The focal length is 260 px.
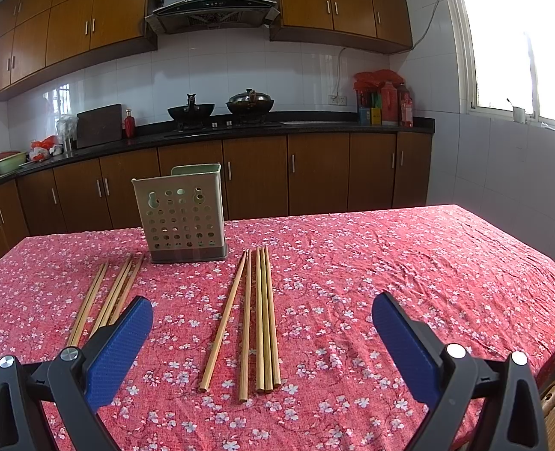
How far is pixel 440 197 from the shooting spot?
69.72 inches

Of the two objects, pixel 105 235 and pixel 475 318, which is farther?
pixel 105 235

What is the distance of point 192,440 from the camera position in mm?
152

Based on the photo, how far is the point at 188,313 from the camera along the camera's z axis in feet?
0.975

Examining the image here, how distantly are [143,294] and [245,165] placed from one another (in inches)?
50.04

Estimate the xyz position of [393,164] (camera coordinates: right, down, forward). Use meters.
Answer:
(0.832, -0.430, 1.725)

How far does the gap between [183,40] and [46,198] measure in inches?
60.36

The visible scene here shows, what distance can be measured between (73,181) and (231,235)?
4.730 ft

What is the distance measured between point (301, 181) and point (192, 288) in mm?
1365

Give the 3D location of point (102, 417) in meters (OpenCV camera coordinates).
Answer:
(-0.152, 0.175, 0.150)

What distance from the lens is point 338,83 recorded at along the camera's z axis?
196.7cm

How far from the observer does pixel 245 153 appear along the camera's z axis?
1.490 m

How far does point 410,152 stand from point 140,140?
6.112ft

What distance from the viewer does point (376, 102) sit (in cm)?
189.1

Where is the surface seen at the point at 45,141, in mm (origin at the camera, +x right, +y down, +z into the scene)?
(-1925, -702, 1481)

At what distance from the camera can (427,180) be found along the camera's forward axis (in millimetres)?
1846

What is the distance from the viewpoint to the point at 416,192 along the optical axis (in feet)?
6.123

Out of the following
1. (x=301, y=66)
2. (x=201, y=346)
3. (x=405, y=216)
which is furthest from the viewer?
(x=301, y=66)

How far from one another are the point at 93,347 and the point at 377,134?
6.028 feet

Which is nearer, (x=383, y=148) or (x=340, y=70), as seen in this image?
(x=383, y=148)

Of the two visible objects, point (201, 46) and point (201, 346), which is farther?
point (201, 46)

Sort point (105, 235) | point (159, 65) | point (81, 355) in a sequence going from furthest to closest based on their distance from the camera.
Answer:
point (159, 65), point (105, 235), point (81, 355)

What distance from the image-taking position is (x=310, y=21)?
140.8cm
